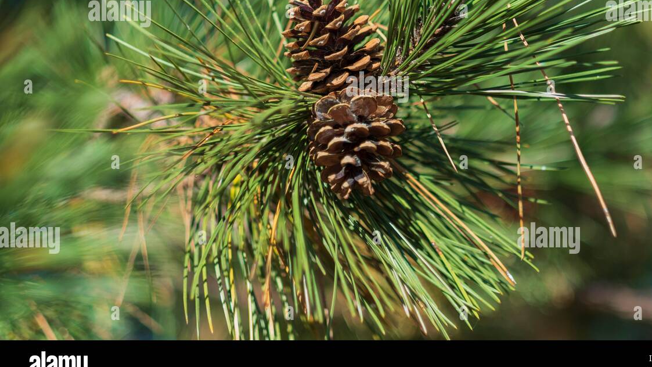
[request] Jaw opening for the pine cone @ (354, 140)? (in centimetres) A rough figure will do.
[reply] It's about 6 cm across.
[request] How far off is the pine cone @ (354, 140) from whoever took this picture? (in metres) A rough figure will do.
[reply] Its depth is about 0.46 m.
